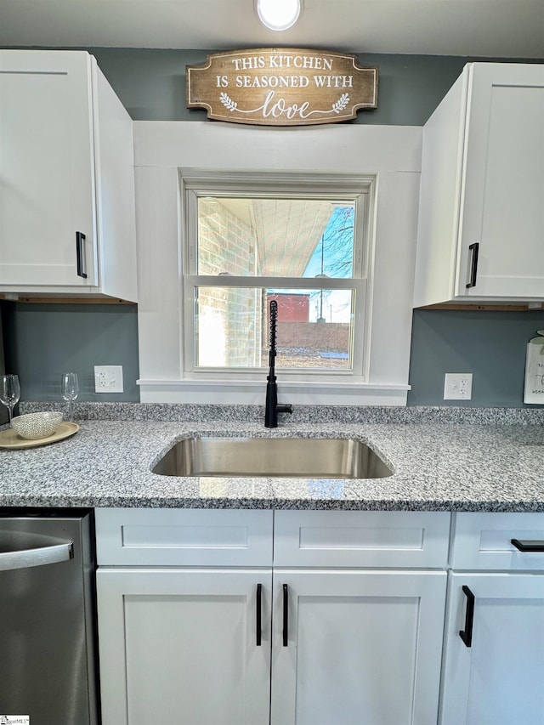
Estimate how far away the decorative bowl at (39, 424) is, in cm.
108.8
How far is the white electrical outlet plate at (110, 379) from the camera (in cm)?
137.5
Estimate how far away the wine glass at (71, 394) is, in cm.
126.2
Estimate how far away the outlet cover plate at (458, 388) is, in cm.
138.2
